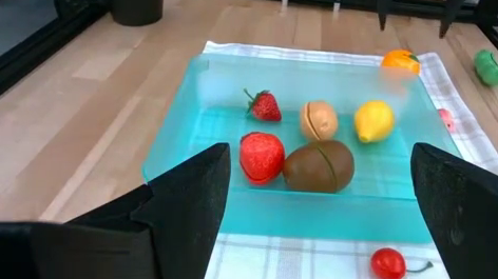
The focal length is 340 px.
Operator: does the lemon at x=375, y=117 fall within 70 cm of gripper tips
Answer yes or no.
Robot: yes
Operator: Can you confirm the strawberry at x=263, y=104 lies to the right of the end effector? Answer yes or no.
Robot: no
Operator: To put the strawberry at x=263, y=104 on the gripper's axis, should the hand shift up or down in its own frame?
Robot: down
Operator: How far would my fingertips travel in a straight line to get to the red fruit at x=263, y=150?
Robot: approx. 20.1 cm
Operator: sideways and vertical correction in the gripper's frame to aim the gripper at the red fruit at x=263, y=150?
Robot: left by 3.1 cm, then down by 9.0 cm
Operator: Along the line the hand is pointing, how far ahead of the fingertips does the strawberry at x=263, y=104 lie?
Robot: approx. 26.5 cm
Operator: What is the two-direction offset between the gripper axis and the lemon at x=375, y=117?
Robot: right by 8.4 cm, then down by 8.5 cm
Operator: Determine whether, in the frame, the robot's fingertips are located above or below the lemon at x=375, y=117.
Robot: below
